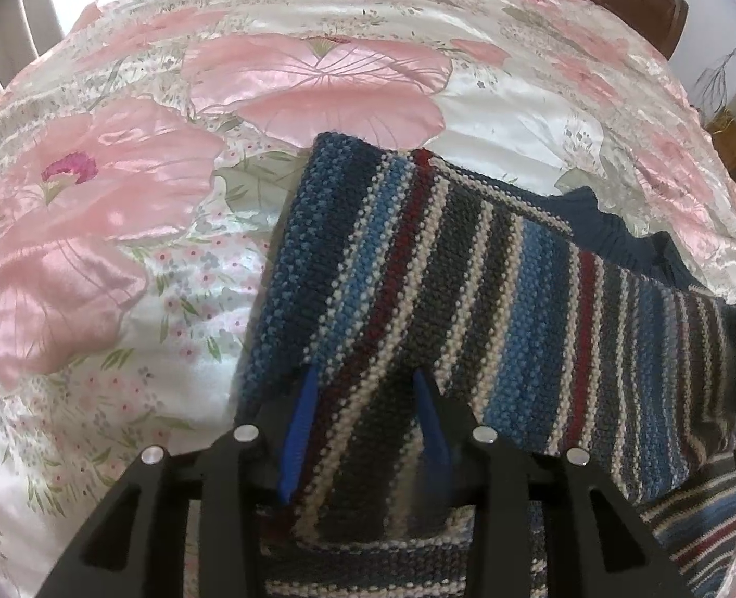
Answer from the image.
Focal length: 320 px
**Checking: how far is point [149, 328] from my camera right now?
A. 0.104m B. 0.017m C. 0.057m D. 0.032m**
A

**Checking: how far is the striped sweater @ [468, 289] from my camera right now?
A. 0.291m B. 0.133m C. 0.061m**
B

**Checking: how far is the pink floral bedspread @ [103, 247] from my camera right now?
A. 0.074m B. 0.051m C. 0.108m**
C

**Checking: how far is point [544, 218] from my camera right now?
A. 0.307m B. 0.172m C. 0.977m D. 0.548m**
B

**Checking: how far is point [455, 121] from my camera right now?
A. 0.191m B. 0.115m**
A

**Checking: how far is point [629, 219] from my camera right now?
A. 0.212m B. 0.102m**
A

